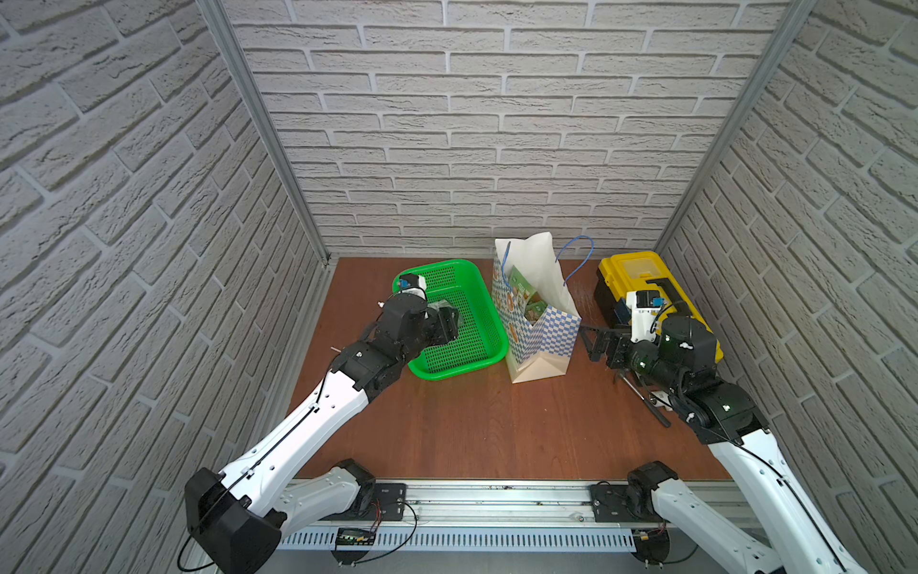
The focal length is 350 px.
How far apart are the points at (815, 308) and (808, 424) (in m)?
0.234
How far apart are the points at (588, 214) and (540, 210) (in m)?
0.162
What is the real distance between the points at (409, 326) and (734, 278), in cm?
84.9
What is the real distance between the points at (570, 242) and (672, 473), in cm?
50.8
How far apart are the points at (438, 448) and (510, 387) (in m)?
0.240
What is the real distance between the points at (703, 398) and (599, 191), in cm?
75.2
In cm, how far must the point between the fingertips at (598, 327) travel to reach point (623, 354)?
10.3
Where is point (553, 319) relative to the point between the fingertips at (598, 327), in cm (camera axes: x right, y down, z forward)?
-7.3, -1.1, 7.6
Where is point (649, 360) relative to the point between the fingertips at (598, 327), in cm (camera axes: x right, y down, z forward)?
3.4, 3.9, -13.5
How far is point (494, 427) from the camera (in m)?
0.863
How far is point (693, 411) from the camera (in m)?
0.472
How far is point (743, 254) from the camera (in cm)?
85.9
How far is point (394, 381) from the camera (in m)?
0.544
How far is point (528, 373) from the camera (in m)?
0.931
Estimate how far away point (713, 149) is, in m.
0.932
